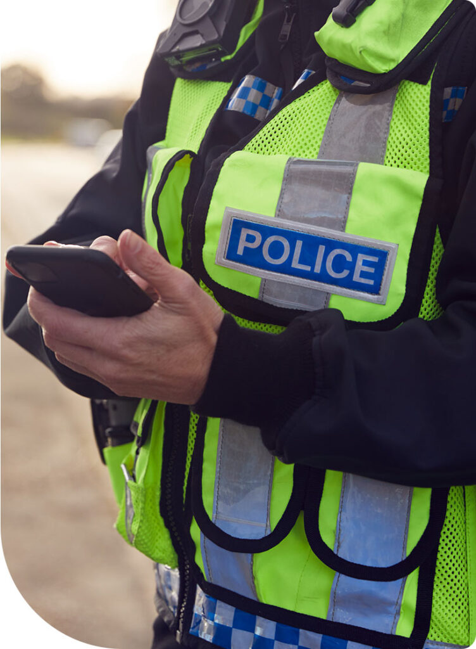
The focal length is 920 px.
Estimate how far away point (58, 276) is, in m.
0.75
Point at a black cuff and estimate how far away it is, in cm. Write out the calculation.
Position in the image: (259, 376)
Opposite edges: (206, 414), (313, 334)
Size in the image = sqrt((313 - 206)**2 + (414 - 334)**2) = 134 px
Actual size ~ 10.8 cm
Distance = focal length * actual size / size in the image = 920 * 10.8 / 134 = 74.1 cm
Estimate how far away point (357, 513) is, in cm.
82.2
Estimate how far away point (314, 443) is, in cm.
73.6
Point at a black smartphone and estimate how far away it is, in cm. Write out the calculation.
Position in the image: (79, 279)
Opposite edges: (6, 253), (150, 305)
Size in the image = sqrt((150 - 6)**2 + (305 - 253)**2) = 153 px
Actual size ~ 12.3 cm
Distance = focal length * actual size / size in the image = 920 * 12.3 / 153 = 74.0 cm
